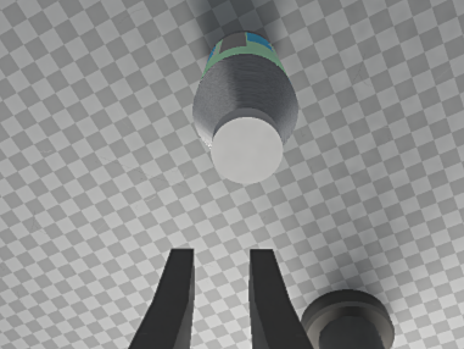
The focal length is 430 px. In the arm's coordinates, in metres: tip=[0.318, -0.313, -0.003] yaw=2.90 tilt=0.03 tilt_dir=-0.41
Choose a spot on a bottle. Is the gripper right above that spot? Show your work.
Bottle: at (245, 88)
Spot straight below the gripper: (228, 167)
Offset right in the image ≈ 0.007 m
Offset up in the image ≈ 0.026 m
Image right, in the arm's axes = (cos(yaw), sin(yaw)) = (cos(2.90), sin(2.90)) = (-0.971, 0.239)
Image up, in the arm's axes = (-sin(yaw), cos(yaw)) = (-0.239, -0.971)
Move = offset right * image right + offset up * image up = 0.007 * (-0.971, 0.239) + 0.026 * (-0.239, -0.971) = (-0.013, -0.024) m
New position = tip + move = (0.318, -0.313) + (-0.013, -0.024) = (0.305, -0.337) m
Length of the move = sqrt((-0.013)^2 + (-0.024)^2) = 0.027 m
Lined up (within 0.02 m)? 0.027 >= 0.02, so no
